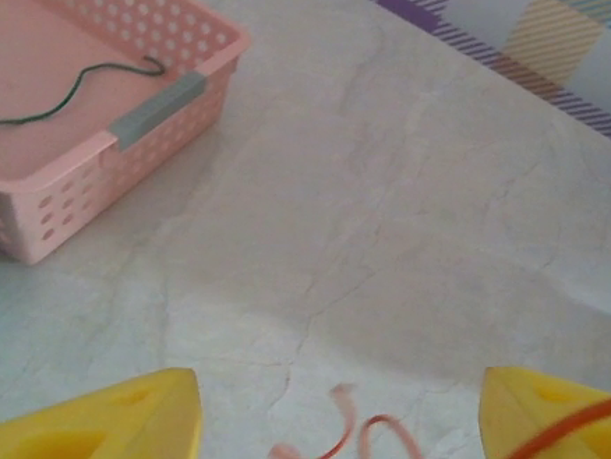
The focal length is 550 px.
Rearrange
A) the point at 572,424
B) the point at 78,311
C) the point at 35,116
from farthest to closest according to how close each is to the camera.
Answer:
the point at 35,116 → the point at 78,311 → the point at 572,424

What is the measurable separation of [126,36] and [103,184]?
17.2 centimetres

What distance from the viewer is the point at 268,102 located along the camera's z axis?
0.48 metres

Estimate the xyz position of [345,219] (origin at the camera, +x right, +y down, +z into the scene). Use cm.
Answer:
(3.1, -0.8, 41.9)

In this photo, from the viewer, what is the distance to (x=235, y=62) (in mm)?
398

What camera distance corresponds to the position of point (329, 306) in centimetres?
37.0

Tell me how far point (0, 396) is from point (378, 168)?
0.31 metres

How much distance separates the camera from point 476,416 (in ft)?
1.14

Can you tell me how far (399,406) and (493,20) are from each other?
1.656 feet

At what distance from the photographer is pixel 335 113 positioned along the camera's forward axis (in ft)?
1.61

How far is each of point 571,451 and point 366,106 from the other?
465mm

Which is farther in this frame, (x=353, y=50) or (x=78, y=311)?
(x=353, y=50)

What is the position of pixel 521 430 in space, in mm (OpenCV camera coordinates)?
(30, 28, 76)

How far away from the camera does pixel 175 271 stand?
35.9cm

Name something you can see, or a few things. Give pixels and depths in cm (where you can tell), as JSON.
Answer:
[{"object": "pink basket", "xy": [161, 23], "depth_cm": 42.4}, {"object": "desk", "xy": [455, 175], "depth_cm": 48.0}, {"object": "dark green cable", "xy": [24, 119]}]

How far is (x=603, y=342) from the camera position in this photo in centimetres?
40.6

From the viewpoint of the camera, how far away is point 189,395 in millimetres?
91
